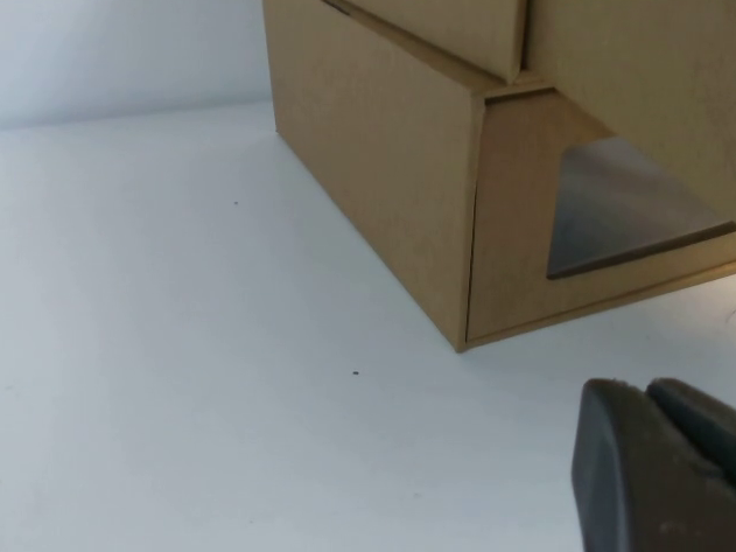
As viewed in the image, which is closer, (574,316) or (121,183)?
(574,316)

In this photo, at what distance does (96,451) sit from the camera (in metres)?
0.298

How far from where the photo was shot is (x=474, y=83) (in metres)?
0.285

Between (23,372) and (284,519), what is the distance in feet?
0.498

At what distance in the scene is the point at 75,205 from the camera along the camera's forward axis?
0.480 metres

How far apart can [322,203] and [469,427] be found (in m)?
0.224

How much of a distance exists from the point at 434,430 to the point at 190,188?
28.1 cm

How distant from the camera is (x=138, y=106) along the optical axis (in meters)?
0.618

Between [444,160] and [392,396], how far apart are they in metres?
0.109

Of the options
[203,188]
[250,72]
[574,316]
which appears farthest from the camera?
[250,72]

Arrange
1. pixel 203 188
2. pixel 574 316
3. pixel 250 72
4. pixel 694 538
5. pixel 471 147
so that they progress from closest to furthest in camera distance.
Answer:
pixel 694 538 → pixel 471 147 → pixel 574 316 → pixel 203 188 → pixel 250 72

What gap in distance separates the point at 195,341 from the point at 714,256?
0.936 ft

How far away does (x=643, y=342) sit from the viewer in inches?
14.07

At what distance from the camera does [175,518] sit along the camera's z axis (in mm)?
274

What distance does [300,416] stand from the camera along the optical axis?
1.028 feet

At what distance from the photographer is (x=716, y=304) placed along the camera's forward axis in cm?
38.3

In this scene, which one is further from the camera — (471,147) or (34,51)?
(34,51)

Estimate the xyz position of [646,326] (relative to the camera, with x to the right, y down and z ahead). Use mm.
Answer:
(144, 26, 368)

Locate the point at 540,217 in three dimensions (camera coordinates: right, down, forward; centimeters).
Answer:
(7.9, -2.7, 32.7)

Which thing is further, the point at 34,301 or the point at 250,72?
the point at 250,72

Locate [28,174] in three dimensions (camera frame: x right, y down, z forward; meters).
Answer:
(-0.249, -0.074, 0.521)

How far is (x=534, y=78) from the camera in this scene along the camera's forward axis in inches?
11.07

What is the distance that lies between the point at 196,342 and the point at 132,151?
263mm
